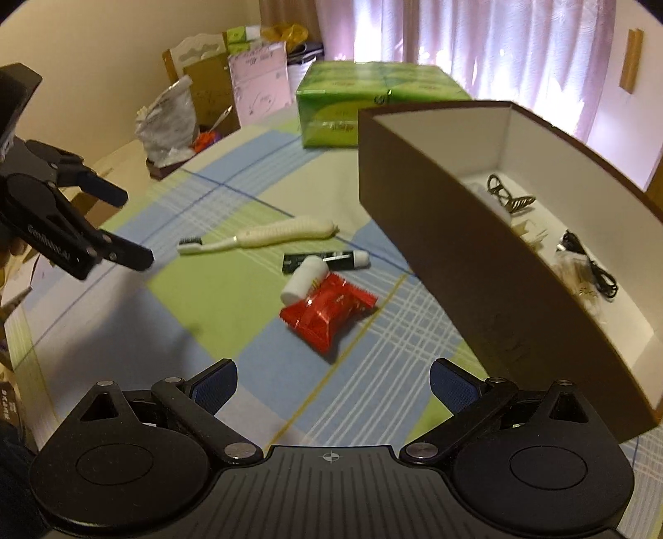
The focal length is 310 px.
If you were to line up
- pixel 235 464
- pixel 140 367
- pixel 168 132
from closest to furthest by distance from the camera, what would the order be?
pixel 235 464 < pixel 140 367 < pixel 168 132

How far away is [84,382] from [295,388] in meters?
0.219

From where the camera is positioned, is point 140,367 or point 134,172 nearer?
point 140,367

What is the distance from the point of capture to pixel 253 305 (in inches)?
11.05

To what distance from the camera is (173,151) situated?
0.992 m

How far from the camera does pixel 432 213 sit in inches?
8.93

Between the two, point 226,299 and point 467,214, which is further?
point 226,299

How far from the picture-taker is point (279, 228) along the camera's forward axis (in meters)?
0.326

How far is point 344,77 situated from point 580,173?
0.383 meters

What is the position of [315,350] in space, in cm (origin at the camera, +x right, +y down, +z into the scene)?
(-1.2, 5.2, 25.0)

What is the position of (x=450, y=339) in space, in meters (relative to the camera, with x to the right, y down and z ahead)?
(0.102, 0.044, 0.248)

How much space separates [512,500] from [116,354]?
321 mm

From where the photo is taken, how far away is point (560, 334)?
13.7 centimetres

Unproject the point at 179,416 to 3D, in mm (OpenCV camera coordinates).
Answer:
(-38, 32, 66)

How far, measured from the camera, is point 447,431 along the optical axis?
0.063 metres

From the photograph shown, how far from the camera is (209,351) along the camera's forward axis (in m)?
0.251

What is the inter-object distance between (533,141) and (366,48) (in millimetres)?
1337

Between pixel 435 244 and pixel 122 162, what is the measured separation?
1540 mm

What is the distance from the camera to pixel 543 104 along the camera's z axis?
947 millimetres

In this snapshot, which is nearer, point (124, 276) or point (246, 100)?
point (124, 276)

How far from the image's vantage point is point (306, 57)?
122.3 cm

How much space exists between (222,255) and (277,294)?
0.288 feet

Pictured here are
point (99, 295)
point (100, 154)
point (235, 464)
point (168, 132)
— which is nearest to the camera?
point (235, 464)
